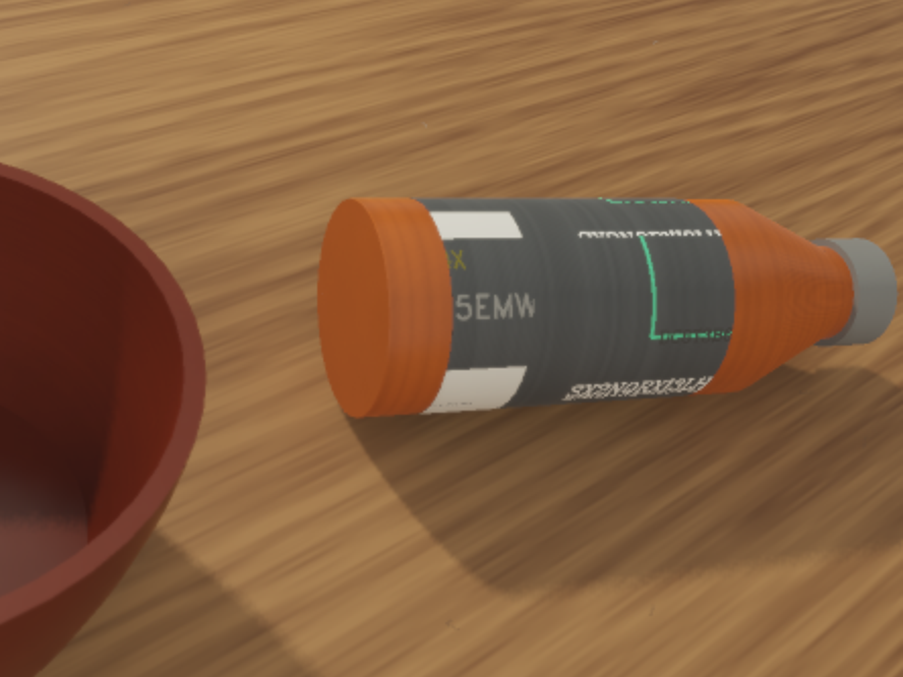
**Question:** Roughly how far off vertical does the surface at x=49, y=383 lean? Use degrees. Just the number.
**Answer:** 19

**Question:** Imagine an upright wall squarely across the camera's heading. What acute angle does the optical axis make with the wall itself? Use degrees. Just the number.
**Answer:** 49

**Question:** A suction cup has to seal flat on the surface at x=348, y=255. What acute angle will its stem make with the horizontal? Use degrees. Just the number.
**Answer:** 0

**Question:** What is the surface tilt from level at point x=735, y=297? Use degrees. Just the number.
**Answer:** 47

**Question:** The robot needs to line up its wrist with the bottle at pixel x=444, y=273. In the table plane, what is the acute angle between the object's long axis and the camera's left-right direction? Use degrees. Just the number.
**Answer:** 19

